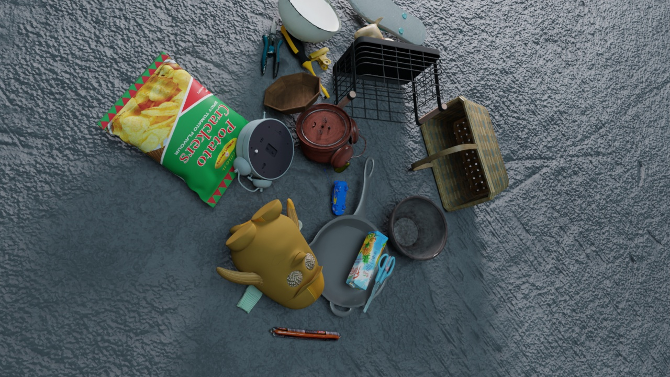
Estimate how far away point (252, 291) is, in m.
0.969
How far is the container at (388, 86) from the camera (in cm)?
108.7
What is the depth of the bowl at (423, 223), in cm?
108.5
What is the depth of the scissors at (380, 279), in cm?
101.9
